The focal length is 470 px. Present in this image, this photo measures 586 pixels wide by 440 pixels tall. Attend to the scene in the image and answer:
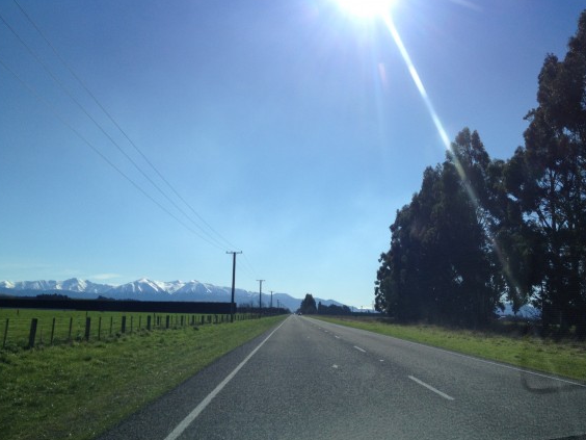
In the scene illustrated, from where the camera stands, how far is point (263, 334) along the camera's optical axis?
34004 mm

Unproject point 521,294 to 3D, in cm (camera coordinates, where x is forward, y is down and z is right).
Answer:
(3878, 619, 1888)

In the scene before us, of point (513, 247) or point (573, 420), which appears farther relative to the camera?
point (513, 247)

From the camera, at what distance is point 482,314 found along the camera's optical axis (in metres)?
51.0

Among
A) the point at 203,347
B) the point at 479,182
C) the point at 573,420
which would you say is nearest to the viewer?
the point at 573,420

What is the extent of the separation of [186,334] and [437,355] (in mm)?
19172

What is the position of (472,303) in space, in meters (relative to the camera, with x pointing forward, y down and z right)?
(54.36, 9.63, 20.78)

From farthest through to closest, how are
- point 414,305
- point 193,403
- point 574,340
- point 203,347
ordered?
point 414,305 → point 574,340 → point 203,347 → point 193,403

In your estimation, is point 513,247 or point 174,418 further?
point 513,247

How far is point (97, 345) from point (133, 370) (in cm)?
872

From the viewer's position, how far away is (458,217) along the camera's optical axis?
52.5 metres

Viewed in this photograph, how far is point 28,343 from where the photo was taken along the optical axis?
64.4 ft

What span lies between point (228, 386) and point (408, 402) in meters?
4.07

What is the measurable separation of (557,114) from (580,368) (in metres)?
22.9

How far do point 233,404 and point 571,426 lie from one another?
17.9 feet

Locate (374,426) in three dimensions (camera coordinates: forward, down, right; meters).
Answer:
(6.91, 3.03, 1.20)

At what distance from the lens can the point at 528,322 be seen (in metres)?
38.7

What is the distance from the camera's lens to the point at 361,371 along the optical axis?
13102mm

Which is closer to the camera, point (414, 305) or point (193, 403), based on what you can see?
point (193, 403)

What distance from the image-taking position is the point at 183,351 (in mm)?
20139

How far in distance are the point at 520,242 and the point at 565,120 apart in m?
10.0

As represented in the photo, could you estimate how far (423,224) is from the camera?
61853 millimetres

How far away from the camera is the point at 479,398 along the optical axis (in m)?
8.96
